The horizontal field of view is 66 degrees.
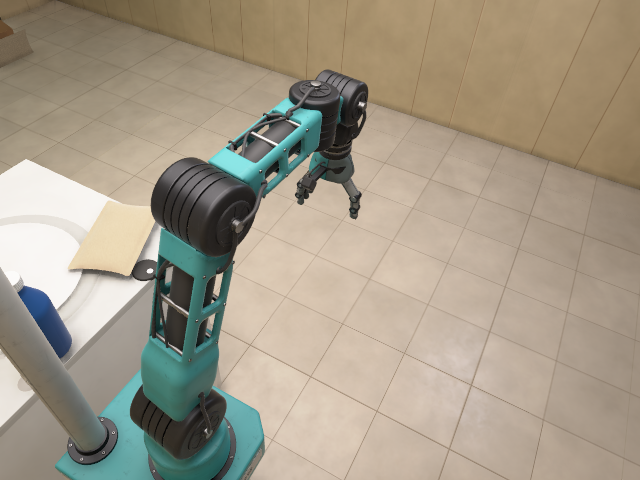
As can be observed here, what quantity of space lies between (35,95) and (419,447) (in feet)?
10.79

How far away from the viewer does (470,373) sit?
6.863 ft

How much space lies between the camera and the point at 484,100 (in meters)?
3.13

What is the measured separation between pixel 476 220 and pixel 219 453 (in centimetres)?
221.2

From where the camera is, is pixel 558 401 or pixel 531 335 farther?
pixel 531 335

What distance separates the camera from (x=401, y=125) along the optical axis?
11.035 ft

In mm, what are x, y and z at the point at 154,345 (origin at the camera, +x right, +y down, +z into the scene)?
(-235, 150, 698)

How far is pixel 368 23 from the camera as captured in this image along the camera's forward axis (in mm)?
3179

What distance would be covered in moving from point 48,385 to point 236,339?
143.0cm

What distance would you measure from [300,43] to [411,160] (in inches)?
48.24

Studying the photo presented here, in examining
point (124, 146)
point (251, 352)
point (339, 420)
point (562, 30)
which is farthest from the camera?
point (124, 146)

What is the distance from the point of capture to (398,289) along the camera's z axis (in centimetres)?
238.2

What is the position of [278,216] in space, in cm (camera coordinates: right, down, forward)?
(-22.6, -12.8, 268.4)

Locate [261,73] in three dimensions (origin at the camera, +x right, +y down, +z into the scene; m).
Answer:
(-0.445, -1.268, 3.746)

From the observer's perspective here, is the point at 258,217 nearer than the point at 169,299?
No

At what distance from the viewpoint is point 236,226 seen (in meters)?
0.59

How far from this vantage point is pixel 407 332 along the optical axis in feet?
7.27

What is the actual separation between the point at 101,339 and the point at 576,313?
210.2cm

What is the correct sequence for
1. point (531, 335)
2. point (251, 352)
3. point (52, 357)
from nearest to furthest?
point (52, 357) → point (251, 352) → point (531, 335)

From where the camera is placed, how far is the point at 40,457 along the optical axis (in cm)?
113.2

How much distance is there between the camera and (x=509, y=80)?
2980 millimetres

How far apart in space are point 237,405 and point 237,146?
1.902 ft

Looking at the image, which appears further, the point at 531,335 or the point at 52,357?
the point at 531,335
